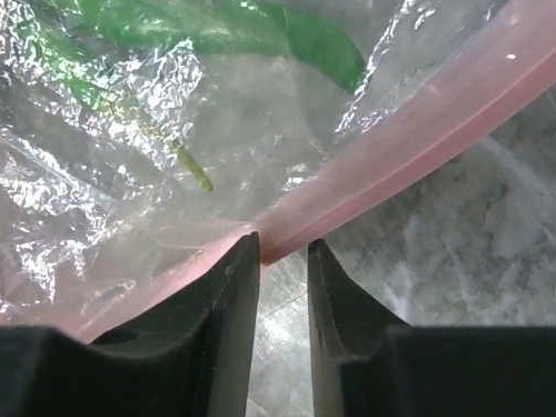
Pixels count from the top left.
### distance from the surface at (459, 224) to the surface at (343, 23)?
3 inches

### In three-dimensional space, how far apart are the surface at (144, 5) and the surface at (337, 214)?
4 inches

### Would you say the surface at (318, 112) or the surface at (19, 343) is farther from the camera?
the surface at (318, 112)

